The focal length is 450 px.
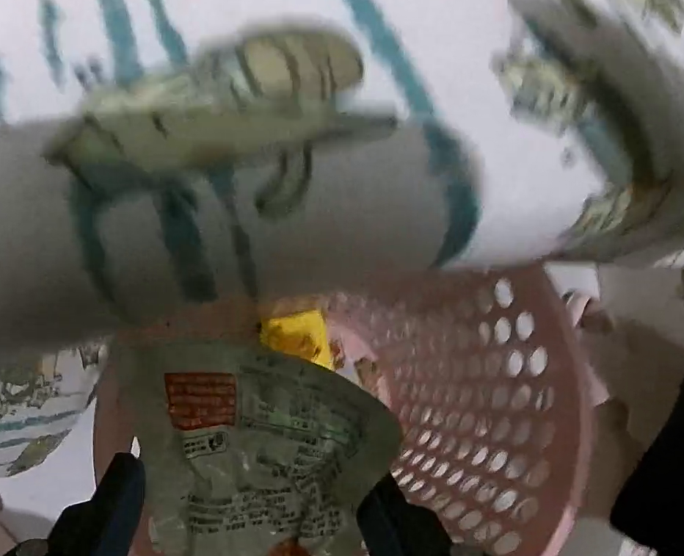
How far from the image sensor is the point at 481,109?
7.8cm

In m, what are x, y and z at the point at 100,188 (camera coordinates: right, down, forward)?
(-0.034, -0.014, 0.057)

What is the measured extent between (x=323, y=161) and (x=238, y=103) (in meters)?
0.016

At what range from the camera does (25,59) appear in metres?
0.058

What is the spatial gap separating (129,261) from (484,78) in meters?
0.073

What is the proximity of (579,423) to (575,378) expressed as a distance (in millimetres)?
24

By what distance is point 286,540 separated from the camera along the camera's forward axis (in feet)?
0.332

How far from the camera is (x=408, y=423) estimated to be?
372mm

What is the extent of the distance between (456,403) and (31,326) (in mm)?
306

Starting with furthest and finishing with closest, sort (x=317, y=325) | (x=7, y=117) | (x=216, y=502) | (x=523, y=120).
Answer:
(x=317, y=325)
(x=216, y=502)
(x=523, y=120)
(x=7, y=117)

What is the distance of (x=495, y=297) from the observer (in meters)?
0.245

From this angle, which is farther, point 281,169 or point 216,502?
point 216,502

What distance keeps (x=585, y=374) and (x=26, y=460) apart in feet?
1.096

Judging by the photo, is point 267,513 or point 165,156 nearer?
point 165,156

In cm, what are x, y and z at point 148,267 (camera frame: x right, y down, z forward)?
(-2.6, -0.2, 5.8)

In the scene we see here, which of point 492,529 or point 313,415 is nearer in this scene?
point 313,415

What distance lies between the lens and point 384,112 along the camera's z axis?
0.236ft

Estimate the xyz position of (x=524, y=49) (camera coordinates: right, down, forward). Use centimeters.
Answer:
(4.3, -5.2, 8.7)

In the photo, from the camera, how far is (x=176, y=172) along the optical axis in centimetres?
6.1

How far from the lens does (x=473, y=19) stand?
0.085m

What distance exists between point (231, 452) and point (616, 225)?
0.111 m

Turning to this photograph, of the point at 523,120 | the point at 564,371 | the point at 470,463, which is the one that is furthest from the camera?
the point at 470,463

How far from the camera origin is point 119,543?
74 mm
